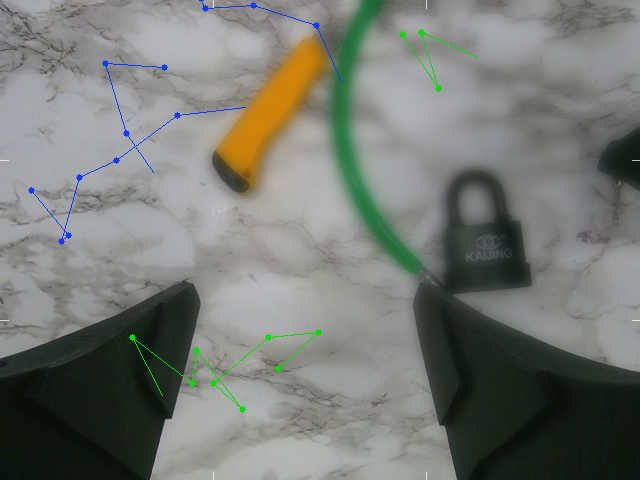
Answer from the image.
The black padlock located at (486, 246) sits 27.2cm from the camera.
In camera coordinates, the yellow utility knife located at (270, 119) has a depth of 28.7cm.
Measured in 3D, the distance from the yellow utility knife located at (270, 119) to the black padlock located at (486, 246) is 17.9cm.
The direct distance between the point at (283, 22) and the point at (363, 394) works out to 29.8cm.
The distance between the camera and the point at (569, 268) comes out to 29.5cm.
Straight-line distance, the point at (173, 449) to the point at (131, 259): 15.4cm.
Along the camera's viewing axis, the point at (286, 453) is 30.4cm out.
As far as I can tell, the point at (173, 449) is 30.8cm from the camera.
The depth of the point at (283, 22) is 30.8cm.
